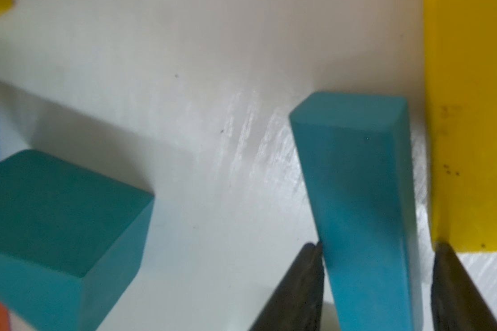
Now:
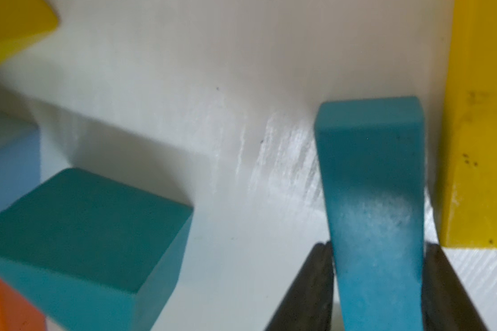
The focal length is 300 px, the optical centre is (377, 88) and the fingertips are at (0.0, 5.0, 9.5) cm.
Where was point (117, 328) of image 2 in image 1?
[64, 311]
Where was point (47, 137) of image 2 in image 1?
[4, 117]
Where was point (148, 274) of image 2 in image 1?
[98, 259]
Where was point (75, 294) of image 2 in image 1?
[20, 276]
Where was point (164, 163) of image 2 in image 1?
[124, 148]
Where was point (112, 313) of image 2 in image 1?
[58, 296]
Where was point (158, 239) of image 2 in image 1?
[113, 224]
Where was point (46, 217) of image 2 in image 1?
out of view
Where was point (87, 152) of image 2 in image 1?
[46, 134]
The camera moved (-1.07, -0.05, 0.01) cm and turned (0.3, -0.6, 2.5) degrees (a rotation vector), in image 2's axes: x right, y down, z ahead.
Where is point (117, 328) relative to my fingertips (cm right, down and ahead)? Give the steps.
Same point in image 1: (64, 311)
Lens distortion: small
Without the rotation = (64, 311) rotated by (-0.3, 0.6, -2.5) degrees = (79, 324)
Parallax in x = 79 - 117 = -38 px
Pixels from centre = 79 - 377 = -298 px
Depth = (focal length · move right - pixels from centre · move ahead) / parallax = (300 · (-1.07) - (-298) · 0.01) / (-38) = (-321 - (-2.98)) / (-38) = -318.02 / (-38) = 8.4 cm
Right of the camera ≈ -7.3 cm
Down from the camera ≈ 6.3 cm
From the fingertips = (right, down, depth) - fingertips = (-7.3, 6.3, 8.4) - (0.0, 5.0, 9.5) = (-7.3, 1.3, -1.1) cm
Would the fingertips close on that exact spot? no
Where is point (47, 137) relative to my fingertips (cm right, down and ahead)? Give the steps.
Same point in image 1: (4, 117)
Lens distortion: small
Without the rotation = (4, 117) rotated by (-0.3, 0.6, -2.5) degrees = (13, 134)
Parallax in x = 13 - 47 = -34 px
Pixels from centre = 13 - 377 = -364 px
Depth = (focal length · move right - pixels from centre · move ahead) / parallax = (300 · (-1.07) - (-364) · 0.01) / (-34) = (-321 - (-3.64)) / (-34) = -317.36 / (-34) = 9.3 cm
Right of the camera = (x - centre x) · depth / focal length = (47 - 377) · 9.3 / 300 = -10.2 cm
Down from the camera = (y - centre y) · depth / focal length = (137 - 88) · 9.3 / 300 = 1.5 cm
From the fingertips = (right, down, depth) - fingertips = (-10.2, 1.5, 9.3) - (0.0, 5.0, 9.5) = (-10.2, -3.5, -0.2) cm
Would the fingertips close on that exact spot? no
